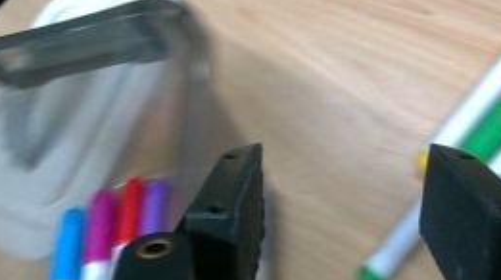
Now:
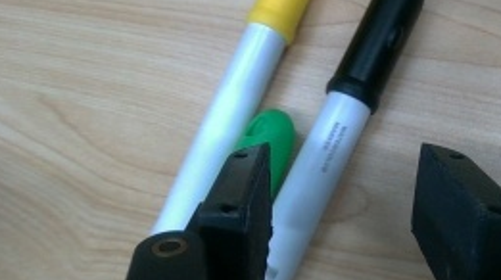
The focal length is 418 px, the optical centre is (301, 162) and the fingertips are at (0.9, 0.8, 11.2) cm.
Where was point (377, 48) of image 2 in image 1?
out of view
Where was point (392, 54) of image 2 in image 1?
out of view
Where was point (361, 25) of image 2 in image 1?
out of view
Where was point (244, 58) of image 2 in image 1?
[497, 69]
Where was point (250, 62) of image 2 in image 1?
out of view
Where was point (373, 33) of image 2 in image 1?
out of view
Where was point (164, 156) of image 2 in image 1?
[431, 111]
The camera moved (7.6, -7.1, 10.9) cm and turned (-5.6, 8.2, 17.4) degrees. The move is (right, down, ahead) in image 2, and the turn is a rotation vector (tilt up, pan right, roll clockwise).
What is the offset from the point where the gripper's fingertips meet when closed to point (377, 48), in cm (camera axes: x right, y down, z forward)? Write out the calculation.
Same point in image 1: out of view, so can't triangulate
Estimated depth ≈ 12.5 cm
Right of the camera = (x − centre x) × depth ÷ focal length = (377 − 301) × 12.5 ÷ 418 = 2.3 cm
Down from the camera = (y − centre y) × depth ÷ focal length = (48 − 162) × 12.5 ÷ 418 = -3.4 cm
Offset = (right, down, depth) − fingertips = (2.3, -3.4, 12.5) − (0.9, 0.8, 11.2) = (1.4, -4.2, 1.3) cm
Between the fingers? no
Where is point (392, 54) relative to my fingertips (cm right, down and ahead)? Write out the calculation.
Same point in image 1: out of view, so can't triangulate
Estimated depth ≈ 12.7 cm
Right of the camera = (x − centre x) × depth ÷ focal length = (392 − 301) × 12.7 ÷ 418 = 2.8 cm
Down from the camera = (y − centre y) × depth ÷ focal length = (54 − 162) × 12.7 ÷ 418 = -3.3 cm
Offset = (right, down, depth) − fingertips = (2.8, -3.3, 12.7) − (0.9, 0.8, 11.2) = (1.9, -4.1, 1.5) cm
Between the fingers? no
